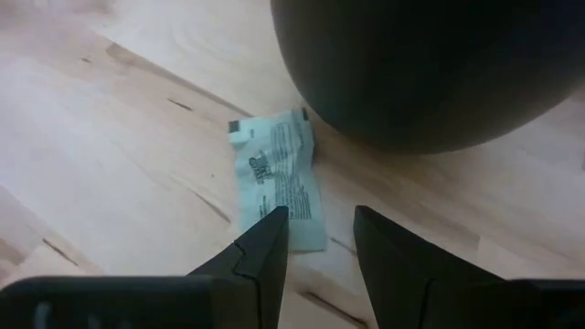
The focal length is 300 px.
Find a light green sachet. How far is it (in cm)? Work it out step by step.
Pixel: (272, 143)
Endpoints: (240, 189), (314, 179)
Size in pixels = √((314 - 240)² + (189 - 179)²) = 75 px
Real size ≈ 3.2 cm
Distance from the camera = focal length × real size / size in pixels = 300 × 3.2 / 75 = 12.8 cm
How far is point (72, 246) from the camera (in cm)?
12.4
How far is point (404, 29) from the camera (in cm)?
5.8
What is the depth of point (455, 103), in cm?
7.0
